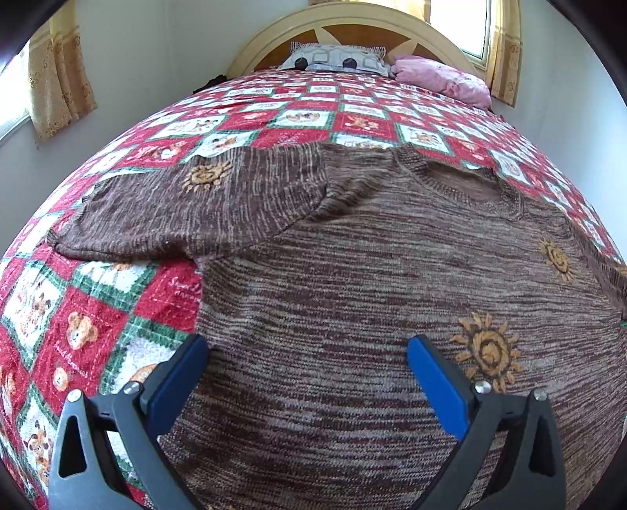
Compute the norm of the vector from the brown knitted sweater at <353, 274> to the surface at <292, 108>. 34.9 centimeters or so.
What's the camera's distance to the brown knitted sweater at <353, 274>? The camera is 13.1 centimeters from the brown knitted sweater at <353, 274>.
the depth at the surface at <440, 305>? Somewhere near 11.7 centimeters.
Who's closer to the camera, the surface at <316, 133> or the surface at <325, 454>? Pretty sure it's the surface at <325, 454>.
Could you estimate how far the surface at <357, 216> is from the camera? About 16.2 centimeters from the camera.
Camera-to-surface at <292, 108> range? Somewhere near 34.2 centimeters.
Depth reading at the surface at <216, 170>? Its depth is about 20.8 centimeters.
